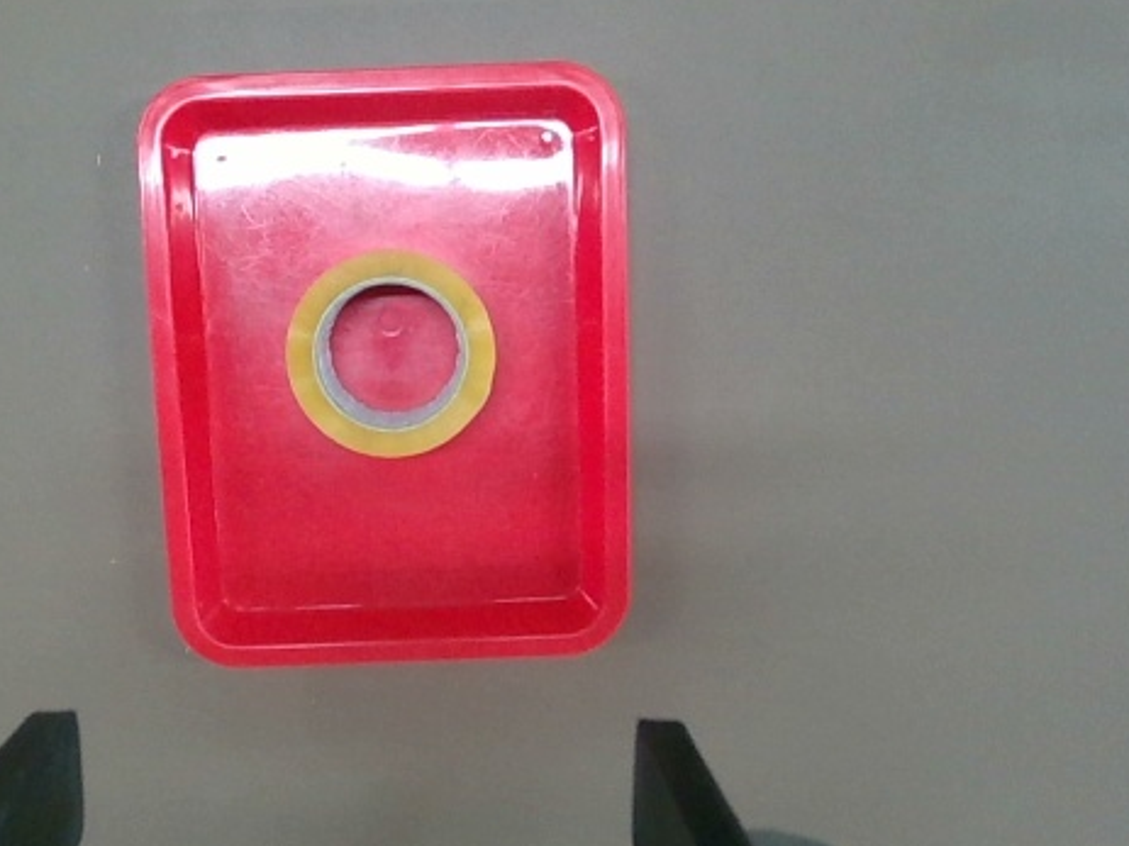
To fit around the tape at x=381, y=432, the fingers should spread 112 mm.
